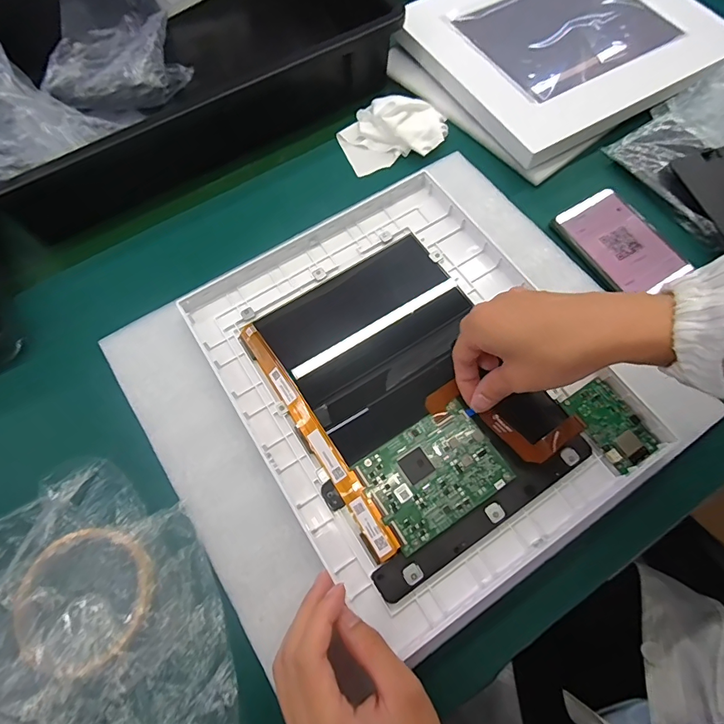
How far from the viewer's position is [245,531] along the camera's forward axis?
30.2 cm

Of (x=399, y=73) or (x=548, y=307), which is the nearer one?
(x=548, y=307)

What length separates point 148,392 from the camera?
0.344 m

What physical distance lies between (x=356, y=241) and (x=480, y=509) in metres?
0.245

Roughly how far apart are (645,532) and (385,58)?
0.516 metres

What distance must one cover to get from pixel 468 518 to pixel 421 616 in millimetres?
69

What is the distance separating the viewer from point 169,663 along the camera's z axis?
0.893ft

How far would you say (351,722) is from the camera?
0.218 metres

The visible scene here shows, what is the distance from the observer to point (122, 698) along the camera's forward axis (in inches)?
10.40

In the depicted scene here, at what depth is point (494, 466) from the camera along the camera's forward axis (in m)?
0.309

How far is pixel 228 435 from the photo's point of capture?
1.089 feet

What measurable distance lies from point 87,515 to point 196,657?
124mm

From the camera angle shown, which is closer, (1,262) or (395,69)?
(1,262)

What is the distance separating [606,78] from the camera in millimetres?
446

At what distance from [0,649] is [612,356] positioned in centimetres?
40.6

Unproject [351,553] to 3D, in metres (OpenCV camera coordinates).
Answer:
(-0.007, 0.130, 0.297)

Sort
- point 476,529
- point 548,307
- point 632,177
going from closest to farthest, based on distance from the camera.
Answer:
point 548,307, point 476,529, point 632,177

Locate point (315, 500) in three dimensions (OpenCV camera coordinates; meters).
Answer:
(-0.033, 0.099, 0.311)

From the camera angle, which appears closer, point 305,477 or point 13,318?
point 305,477

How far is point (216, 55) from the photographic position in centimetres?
59.6

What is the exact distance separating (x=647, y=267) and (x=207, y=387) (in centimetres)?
38.7

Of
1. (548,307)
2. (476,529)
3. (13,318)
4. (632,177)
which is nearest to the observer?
(548,307)

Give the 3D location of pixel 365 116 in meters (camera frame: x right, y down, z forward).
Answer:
(0.004, -0.254, 0.452)
